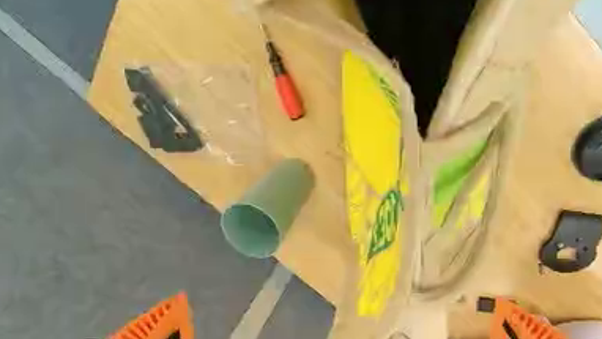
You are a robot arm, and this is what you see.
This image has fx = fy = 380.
(1) What would the green cup @ (267,207) measure tip to tip?
1. 13 inches
2. 7 inches
Solution: 2
(2) Verify: width of the green cup @ (267,207) > 2 inches?
1. Yes
2. No
Solution: 1
